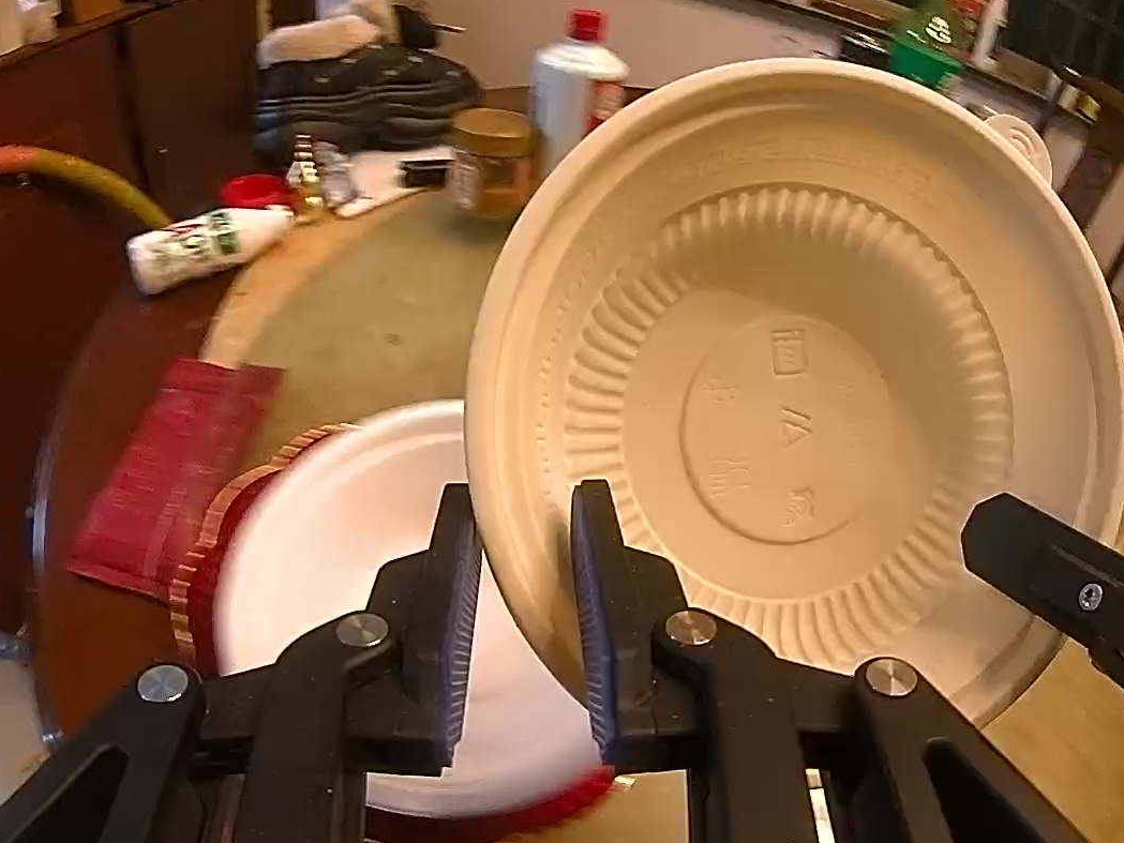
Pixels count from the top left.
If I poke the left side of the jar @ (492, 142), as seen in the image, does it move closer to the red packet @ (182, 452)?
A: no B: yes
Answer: A
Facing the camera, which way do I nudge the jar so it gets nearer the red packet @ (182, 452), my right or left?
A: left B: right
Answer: B
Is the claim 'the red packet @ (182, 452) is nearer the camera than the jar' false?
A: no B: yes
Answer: A
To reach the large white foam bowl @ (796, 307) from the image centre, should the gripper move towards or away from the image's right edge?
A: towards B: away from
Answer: A
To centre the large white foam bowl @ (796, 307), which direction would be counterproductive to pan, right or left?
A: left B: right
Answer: A
